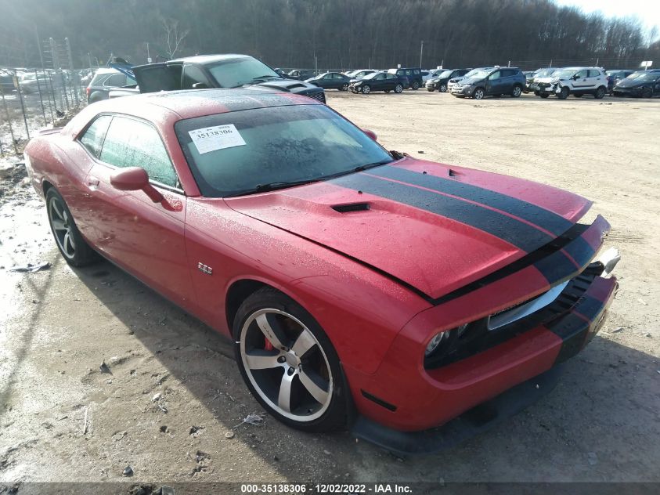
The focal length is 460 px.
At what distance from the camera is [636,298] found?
11.4 feet

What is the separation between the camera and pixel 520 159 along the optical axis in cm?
862

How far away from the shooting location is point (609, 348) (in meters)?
2.93

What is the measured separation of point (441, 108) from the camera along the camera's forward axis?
19.7 meters

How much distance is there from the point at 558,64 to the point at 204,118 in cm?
8301

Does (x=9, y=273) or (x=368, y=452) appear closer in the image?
(x=368, y=452)

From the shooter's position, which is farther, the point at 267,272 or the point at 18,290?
the point at 18,290

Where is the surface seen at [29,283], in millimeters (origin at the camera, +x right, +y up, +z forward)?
(-2613, -316, 3976)

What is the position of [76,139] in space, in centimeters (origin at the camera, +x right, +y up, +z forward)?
(-216, 92, 389)

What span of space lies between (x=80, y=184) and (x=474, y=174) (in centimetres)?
295

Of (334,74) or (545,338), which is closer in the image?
(545,338)

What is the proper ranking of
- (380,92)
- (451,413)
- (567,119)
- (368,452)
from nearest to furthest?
(451,413)
(368,452)
(567,119)
(380,92)

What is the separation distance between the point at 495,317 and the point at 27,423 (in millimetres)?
2470

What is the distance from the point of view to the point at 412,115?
16707 mm

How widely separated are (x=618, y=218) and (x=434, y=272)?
4479mm

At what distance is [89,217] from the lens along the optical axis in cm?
355

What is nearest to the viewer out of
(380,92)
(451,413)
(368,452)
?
(451,413)

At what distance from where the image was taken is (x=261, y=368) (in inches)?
94.3

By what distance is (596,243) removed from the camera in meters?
2.35

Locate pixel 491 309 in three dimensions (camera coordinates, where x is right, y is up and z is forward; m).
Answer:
(0.63, -0.24, 1.80)

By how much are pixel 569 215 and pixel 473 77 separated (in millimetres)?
26537

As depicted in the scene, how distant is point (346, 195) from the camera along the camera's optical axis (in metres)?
2.54

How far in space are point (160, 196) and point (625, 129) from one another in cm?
1416
